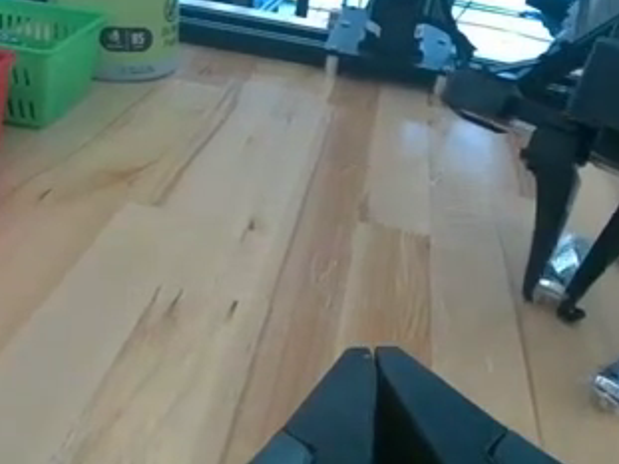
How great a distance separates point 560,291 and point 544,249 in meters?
0.027

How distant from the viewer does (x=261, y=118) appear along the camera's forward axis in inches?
20.05

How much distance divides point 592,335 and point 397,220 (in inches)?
5.20

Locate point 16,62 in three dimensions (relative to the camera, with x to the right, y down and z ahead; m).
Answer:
(-0.181, -0.104, 0.405)

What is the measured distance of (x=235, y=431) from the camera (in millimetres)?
240

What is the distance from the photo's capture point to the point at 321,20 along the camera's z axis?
0.738 metres

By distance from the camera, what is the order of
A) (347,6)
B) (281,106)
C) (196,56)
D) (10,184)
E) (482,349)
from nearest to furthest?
(482,349) < (10,184) < (281,106) < (196,56) < (347,6)

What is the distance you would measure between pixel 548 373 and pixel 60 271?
0.768ft

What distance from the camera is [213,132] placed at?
0.474 m

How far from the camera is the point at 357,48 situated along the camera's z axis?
0.635 metres

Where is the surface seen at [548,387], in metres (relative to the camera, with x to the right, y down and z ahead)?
(0.107, 0.070, 0.284)

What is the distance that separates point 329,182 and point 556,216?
15.6cm

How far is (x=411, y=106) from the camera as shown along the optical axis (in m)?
0.581

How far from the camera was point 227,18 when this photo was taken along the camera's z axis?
0.692 meters

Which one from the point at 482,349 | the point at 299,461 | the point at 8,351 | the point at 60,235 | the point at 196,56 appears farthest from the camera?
the point at 196,56

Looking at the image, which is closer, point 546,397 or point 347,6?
point 546,397

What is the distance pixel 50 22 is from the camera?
49.8cm

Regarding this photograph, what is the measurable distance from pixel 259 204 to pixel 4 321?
0.536 feet

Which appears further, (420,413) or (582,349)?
(582,349)

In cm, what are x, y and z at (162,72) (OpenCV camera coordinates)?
(-12.4, -13.4, 55.1)

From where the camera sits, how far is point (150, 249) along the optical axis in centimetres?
33.6

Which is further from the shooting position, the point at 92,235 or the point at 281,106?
the point at 281,106

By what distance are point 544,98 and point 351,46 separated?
0.640 feet
